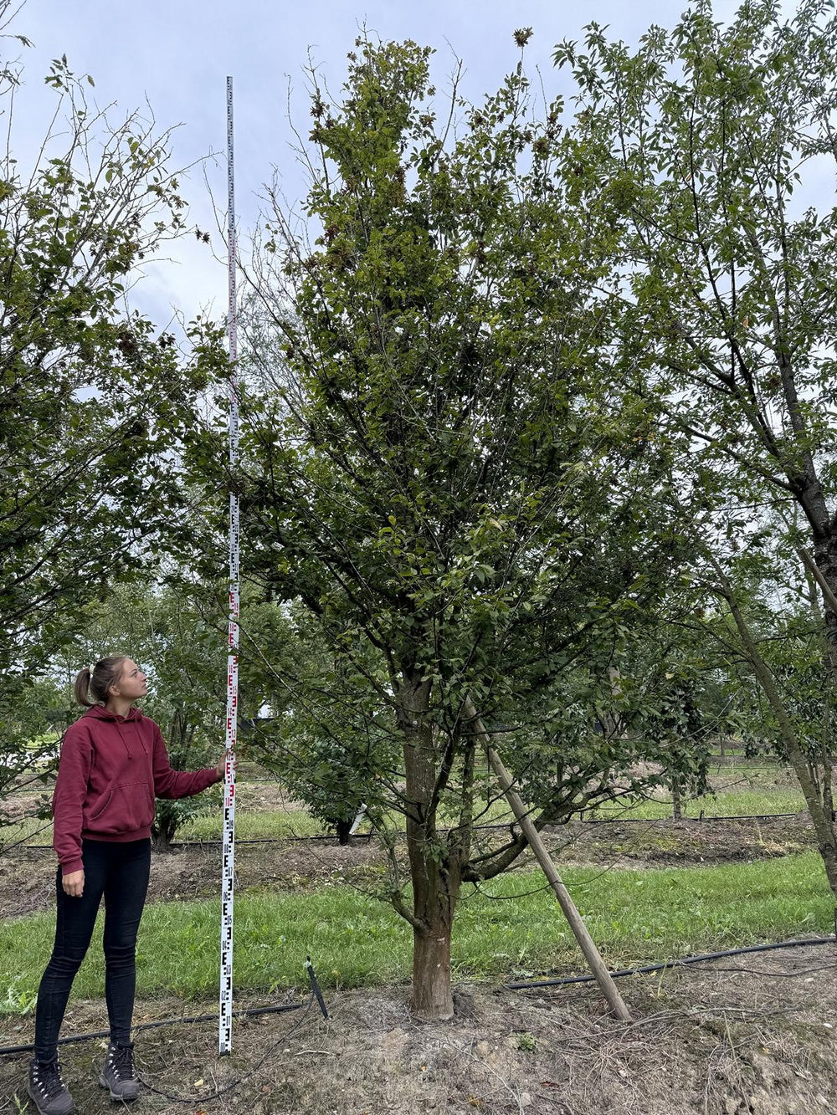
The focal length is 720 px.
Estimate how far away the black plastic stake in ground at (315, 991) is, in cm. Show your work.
Edges: (305, 957), (327, 1019)
True size ≈ 30.6 cm
Size in pixels = √((327 − 305)² + (1019 − 957)²) = 66 px
Depth = focal length × true size / size in pixels = 720 × 30.6 / 66 = 333.8 cm
